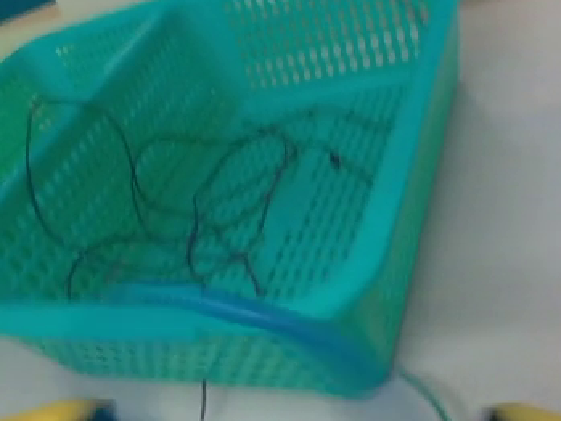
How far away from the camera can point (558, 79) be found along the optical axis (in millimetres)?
405

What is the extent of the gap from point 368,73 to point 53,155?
244 mm

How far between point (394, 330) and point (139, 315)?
124 millimetres

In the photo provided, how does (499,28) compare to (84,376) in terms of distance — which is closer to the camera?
(84,376)

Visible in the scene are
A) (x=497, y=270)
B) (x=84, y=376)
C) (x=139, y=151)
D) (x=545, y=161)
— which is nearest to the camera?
(x=497, y=270)

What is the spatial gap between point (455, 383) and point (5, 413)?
287 mm

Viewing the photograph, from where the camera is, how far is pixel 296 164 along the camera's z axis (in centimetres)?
45.5

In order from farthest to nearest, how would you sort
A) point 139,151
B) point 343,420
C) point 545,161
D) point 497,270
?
point 139,151 > point 545,161 > point 497,270 > point 343,420

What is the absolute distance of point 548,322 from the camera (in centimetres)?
27.9

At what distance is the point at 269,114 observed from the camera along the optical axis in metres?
0.530

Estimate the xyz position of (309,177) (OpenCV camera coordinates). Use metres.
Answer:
(0.020, -0.023, 0.436)

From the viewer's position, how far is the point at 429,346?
0.298 m

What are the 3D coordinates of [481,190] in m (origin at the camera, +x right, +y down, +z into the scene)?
(0.115, -0.012, 0.362)

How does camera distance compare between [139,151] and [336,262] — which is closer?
[336,262]

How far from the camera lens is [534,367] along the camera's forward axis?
0.873 feet

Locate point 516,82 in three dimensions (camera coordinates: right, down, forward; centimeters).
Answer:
(16.0, -8.6, 42.4)

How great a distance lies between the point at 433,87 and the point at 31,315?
0.196 metres

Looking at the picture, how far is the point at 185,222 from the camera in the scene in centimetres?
45.5

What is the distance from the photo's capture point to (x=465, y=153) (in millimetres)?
391

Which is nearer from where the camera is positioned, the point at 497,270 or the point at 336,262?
the point at 497,270

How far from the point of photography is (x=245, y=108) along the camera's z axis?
54.9 cm

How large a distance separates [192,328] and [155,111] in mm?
293

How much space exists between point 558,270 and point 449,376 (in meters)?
0.074
